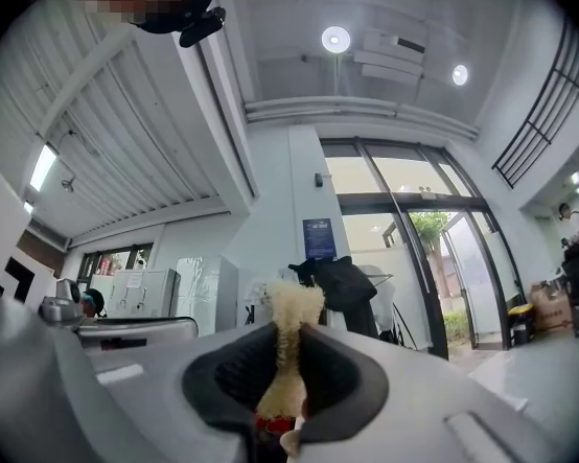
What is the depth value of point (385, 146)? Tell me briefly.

The picture puts point (385, 146) at a depth of 3.29 m.

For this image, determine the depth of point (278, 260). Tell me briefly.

Point (278, 260) has a depth from the camera of 1.53 m.

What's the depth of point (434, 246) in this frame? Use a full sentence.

The estimated depth of point (434, 246) from the camera is 1.97 m.

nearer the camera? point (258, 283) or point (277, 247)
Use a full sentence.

The nearer to the camera, of point (258, 283) and point (277, 247), is point (258, 283).

